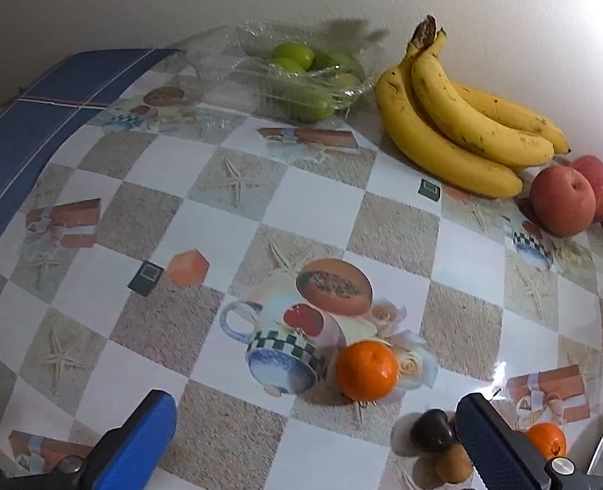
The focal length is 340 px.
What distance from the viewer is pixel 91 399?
0.174 meters

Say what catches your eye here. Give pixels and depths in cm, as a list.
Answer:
- tangerine (367,370): 17.2 cm

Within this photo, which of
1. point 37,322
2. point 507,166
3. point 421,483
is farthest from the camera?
point 507,166

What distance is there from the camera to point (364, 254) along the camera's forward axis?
9.60 inches

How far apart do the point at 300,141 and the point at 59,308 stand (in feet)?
0.820

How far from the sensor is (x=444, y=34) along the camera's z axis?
0.268 meters

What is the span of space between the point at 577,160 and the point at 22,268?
58.5cm

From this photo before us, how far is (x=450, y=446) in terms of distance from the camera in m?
0.161

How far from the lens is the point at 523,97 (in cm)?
31.1

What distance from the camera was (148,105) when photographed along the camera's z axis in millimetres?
334

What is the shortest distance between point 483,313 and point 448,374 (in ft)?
0.191

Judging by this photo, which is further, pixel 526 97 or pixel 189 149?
pixel 526 97

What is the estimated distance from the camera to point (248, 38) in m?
0.359

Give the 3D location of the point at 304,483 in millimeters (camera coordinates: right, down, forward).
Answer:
(1, 137, 161)

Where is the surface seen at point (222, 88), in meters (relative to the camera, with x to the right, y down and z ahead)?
(-0.089, -0.181, 0.350)

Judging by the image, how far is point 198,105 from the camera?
0.332 meters

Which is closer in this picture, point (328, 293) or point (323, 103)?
point (328, 293)

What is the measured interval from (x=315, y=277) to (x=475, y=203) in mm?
176
